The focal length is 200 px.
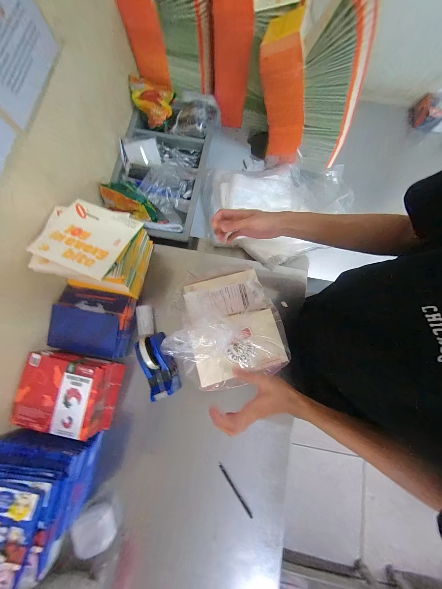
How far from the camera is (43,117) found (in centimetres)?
43.5

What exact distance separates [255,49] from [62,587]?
4.559 feet

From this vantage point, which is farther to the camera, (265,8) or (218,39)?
(218,39)

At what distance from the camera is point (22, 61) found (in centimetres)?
35.6

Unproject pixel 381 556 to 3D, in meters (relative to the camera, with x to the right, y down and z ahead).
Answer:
(0.906, 1.474, 1.133)

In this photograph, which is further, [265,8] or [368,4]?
[265,8]

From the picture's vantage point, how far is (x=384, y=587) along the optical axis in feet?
3.25

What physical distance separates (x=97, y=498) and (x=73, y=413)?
255 millimetres

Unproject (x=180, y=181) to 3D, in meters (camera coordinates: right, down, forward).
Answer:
(-0.126, -0.349, 0.624)

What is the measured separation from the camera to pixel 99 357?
20.99 inches

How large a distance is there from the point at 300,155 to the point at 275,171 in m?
0.10

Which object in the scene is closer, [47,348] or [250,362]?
[250,362]

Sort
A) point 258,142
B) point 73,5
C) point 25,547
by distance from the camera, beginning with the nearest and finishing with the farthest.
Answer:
point 25,547
point 73,5
point 258,142

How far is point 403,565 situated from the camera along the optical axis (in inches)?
43.24

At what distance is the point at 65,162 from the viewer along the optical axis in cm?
50.1

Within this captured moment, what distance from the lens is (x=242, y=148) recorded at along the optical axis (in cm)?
76.2

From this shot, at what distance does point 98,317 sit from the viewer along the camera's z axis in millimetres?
517

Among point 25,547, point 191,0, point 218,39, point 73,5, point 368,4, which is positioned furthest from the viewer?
point 218,39

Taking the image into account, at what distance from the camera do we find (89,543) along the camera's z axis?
453mm

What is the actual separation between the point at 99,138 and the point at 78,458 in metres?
0.79

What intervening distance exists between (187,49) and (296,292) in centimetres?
81.4

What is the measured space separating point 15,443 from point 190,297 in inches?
18.37

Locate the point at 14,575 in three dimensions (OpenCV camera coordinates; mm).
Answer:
(-333, 454, 325)
